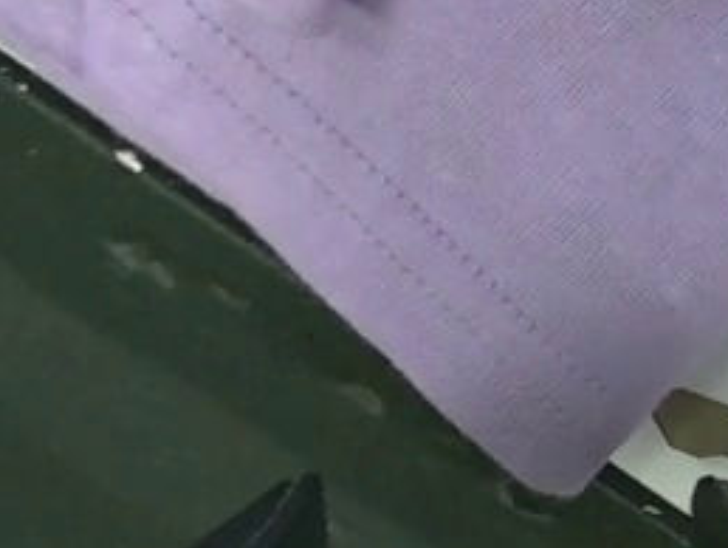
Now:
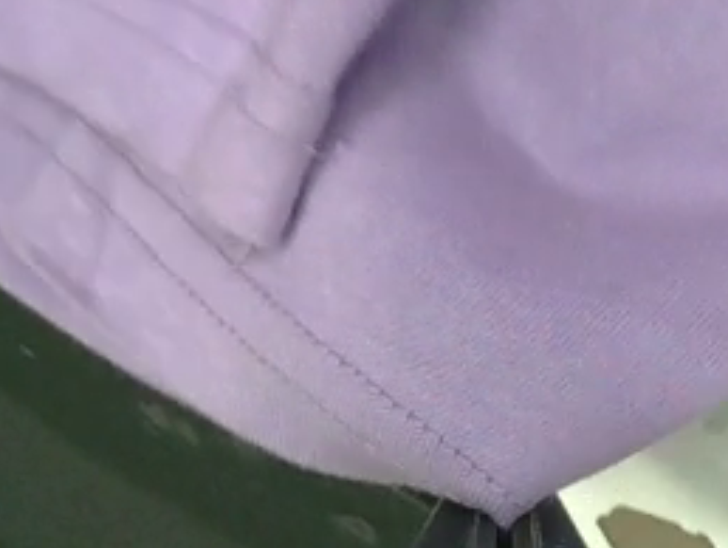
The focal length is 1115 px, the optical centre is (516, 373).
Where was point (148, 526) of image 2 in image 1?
[123, 384]
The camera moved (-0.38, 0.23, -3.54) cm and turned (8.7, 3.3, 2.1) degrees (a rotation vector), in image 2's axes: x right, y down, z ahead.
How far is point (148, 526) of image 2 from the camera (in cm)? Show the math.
Match in image 1: (123, 384)
Lens distortion: small
Without the rotation = (123, 384) rotated by (-8.7, -3.3, -2.1) degrees = (47, 573)
Disparity in x = 47 - 148 = -101 px
Pixels from centre = 47 - 516 = -469 px
Depth = (focal length · move right - pixels from centre · move ahead) / disparity = (1115 · (-0.38) - (-469) · (-3.54)) / (-101) = (-423.7 - 1660.26) / (-101) = -2083.96 / (-101) = 20.6 cm
